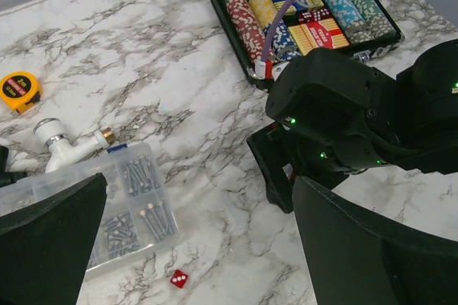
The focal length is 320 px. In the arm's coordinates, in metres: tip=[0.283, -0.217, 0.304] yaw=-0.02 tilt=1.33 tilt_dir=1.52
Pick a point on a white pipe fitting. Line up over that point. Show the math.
White pipe fitting: pixel (50, 131)
Going straight down, the gripper lands at: (187, 256)
Gap right in the picture ≈ -0.189 m
Gap up in the picture ≈ 0.154 m
Picture right, in the arm's axes = (cos(yaw), sin(yaw)) = (cos(-0.02), sin(-0.02)) = (1.000, -0.020)
Picture up, in the arm's axes = (-sin(yaw), cos(yaw)) = (0.020, 1.000)
Move = gap right × picture right + gap up × picture up = -0.189 × (1.000, -0.020) + 0.154 × (0.020, 1.000) = (-0.186, 0.158) m
New position = tip + move = (0.283, -0.217) + (-0.186, 0.158) = (0.097, -0.059) m
Distance to move = √((-0.186)² + 0.158²) = 0.244 m
Already lined up (within 0.02 m)? 0.244 ≥ 0.02, so no
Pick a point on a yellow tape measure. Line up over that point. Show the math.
Yellow tape measure: pixel (20, 91)
Going straight down, the gripper lands at: (187, 256)
Gap right in the picture ≈ -0.253 m
Gap up in the picture ≈ 0.224 m
Picture right, in the arm's axes = (cos(yaw), sin(yaw)) = (cos(-0.02), sin(-0.02)) = (1.000, -0.020)
Picture up, in the arm's axes = (-sin(yaw), cos(yaw)) = (0.020, 1.000)
Move = gap right × picture right + gap up × picture up = -0.253 × (1.000, -0.020) + 0.224 × (0.020, 1.000) = (-0.249, 0.229) m
New position = tip + move = (0.283, -0.217) + (-0.249, 0.229) = (0.034, 0.012) m
Distance to move = √((-0.249)² + 0.229²) = 0.338 m
Already lined up (within 0.02 m)? 0.338 ≥ 0.02, so no
